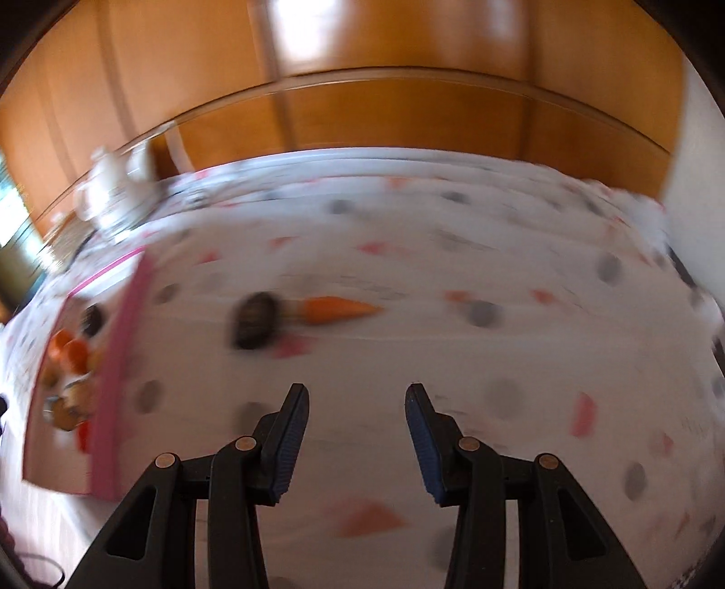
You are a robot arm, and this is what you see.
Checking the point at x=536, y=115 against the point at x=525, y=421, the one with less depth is the point at x=525, y=421.
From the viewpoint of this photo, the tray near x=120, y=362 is 18.6 centimeters away.
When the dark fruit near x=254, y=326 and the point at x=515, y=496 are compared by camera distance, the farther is the dark fruit near x=254, y=326.
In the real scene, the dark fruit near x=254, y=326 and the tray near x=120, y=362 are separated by 15.0 centimeters, point to point.
